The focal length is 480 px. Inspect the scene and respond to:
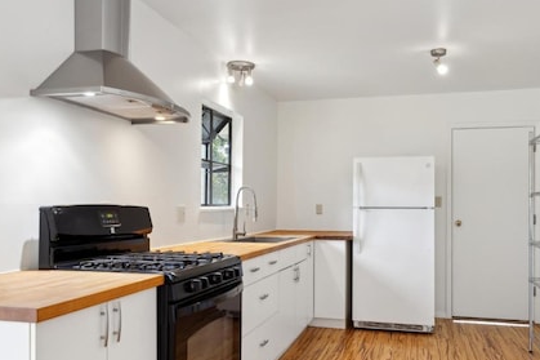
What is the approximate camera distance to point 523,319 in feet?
14.7

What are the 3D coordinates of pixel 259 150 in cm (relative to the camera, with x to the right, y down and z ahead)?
(-10, -29, 480)

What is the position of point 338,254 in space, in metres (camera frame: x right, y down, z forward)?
(0.63, 0.69, 4.37)

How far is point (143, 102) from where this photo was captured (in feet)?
7.28

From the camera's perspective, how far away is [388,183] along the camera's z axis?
4285mm

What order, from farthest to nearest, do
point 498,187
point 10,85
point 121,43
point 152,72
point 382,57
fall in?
point 498,187 → point 382,57 → point 152,72 → point 121,43 → point 10,85

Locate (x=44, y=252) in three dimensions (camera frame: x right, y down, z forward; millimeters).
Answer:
(-947, 307, 2062)

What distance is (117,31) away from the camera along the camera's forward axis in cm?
237

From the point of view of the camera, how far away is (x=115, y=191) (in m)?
2.60

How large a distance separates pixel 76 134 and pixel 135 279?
935 mm

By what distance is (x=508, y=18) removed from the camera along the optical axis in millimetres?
2958

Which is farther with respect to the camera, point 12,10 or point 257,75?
point 257,75

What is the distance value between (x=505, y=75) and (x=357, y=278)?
7.31ft

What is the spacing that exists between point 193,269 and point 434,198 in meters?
3.20

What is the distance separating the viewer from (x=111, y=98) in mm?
2171

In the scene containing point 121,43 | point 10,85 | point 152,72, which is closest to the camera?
point 10,85

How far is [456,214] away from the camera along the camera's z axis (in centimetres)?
474

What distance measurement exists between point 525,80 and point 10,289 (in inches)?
174

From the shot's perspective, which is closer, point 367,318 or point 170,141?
point 170,141

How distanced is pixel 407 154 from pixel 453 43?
5.48ft

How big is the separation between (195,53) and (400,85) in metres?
2.11

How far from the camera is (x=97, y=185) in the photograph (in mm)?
2458

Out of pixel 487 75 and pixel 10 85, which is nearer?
pixel 10 85
